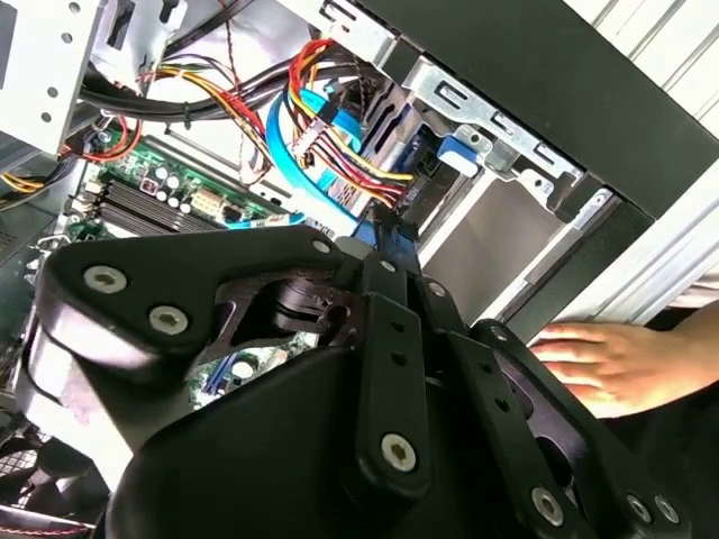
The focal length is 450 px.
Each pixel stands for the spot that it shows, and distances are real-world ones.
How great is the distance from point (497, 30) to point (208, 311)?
12.8 cm

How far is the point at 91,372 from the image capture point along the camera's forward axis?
0.218 feet

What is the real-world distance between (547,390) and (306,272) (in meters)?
0.064

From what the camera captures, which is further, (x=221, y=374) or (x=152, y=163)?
(x=221, y=374)

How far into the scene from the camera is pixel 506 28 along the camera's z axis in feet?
0.466

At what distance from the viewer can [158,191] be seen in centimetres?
31.8

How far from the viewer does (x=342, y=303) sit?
115 mm

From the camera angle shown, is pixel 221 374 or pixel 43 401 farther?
pixel 221 374

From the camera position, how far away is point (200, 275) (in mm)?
82

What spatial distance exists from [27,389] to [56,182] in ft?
1.019

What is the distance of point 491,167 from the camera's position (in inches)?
7.34

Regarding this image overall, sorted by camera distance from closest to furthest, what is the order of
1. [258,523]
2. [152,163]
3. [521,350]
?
[258,523] → [521,350] → [152,163]

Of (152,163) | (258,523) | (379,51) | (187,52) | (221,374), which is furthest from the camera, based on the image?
(221,374)

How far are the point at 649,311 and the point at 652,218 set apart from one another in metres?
0.316

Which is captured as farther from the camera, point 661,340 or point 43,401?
point 661,340

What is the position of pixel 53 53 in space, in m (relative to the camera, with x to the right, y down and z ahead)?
(-0.102, -0.072, 0.147)

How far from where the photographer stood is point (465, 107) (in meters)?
0.159

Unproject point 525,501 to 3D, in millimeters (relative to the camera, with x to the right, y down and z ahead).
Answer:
(25, 35, 65)

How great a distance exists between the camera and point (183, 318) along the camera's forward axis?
0.235ft

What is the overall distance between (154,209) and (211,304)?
282 mm

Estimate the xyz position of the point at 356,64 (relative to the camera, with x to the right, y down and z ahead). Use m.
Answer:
(-0.001, -0.108, 0.237)

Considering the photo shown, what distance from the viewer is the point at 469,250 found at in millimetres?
292

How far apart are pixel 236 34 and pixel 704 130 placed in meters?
0.260
